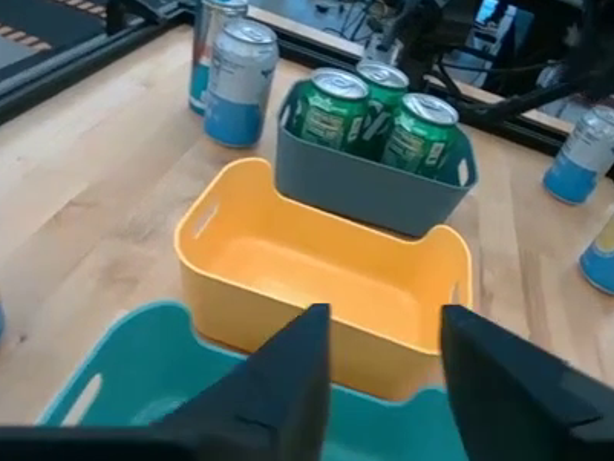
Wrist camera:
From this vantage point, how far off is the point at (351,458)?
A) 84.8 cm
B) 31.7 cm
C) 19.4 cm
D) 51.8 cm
B
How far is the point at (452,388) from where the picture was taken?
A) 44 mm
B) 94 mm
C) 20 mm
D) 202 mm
B
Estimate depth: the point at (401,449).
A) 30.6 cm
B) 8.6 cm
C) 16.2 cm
A
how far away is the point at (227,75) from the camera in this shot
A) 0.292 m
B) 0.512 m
B
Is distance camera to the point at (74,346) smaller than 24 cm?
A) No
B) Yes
A
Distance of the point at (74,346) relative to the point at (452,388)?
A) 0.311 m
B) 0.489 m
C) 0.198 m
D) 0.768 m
A
